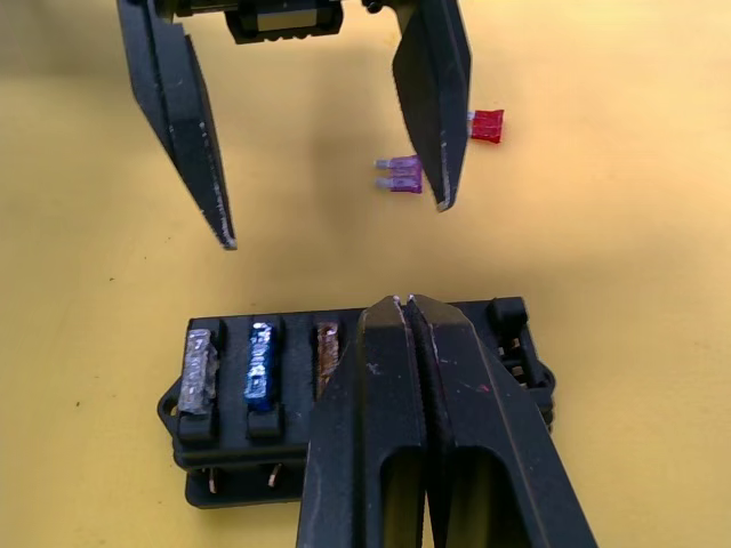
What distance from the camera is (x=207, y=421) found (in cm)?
10.7

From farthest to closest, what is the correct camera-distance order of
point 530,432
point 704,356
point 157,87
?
point 704,356 > point 157,87 > point 530,432

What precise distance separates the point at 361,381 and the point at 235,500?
73 mm

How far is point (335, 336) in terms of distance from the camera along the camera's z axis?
0.121 m

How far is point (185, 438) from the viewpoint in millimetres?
106

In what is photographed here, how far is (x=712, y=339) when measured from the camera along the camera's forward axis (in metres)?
0.151

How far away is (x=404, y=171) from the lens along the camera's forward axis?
18.1 cm

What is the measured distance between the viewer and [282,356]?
0.120m

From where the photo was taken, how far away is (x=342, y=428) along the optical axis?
6.1 centimetres

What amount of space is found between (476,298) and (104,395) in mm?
123

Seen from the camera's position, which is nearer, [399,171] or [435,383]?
[435,383]

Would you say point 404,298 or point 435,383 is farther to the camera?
point 404,298

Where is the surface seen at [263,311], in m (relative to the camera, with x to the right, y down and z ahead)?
(-0.034, 0.013, 0.151)

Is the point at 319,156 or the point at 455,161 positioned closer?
the point at 455,161

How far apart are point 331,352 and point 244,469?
37 mm

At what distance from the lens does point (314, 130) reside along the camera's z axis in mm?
196

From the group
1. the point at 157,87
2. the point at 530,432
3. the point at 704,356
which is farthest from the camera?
the point at 704,356

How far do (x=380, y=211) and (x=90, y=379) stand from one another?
11.4 cm

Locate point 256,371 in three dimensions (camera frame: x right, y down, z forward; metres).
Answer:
(-0.027, 0.025, 0.111)

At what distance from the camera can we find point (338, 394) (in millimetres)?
66

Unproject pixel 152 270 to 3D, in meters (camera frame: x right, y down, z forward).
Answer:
(-0.075, 0.000, 0.157)

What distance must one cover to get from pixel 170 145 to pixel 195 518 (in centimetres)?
9.7

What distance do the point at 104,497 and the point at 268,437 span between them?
53mm
